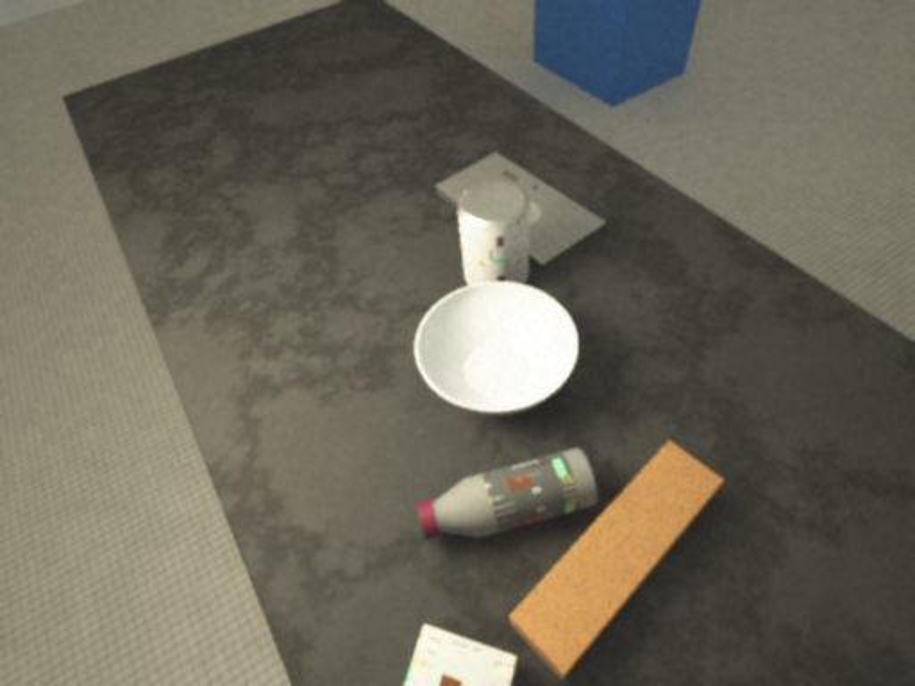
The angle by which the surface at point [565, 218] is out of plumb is 90 degrees.
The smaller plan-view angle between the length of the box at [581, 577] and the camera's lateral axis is 43 degrees.
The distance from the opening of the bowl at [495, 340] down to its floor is 4.8 cm.
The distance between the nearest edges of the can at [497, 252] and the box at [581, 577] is 24.0 cm.
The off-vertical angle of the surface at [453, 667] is 90 degrees.
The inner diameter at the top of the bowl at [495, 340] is 15.2 cm.
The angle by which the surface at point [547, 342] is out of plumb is 48 degrees.
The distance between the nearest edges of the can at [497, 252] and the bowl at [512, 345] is 2.3 cm.
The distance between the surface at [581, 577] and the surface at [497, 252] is 32.1 cm.
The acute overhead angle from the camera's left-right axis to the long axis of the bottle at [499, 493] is 14 degrees.
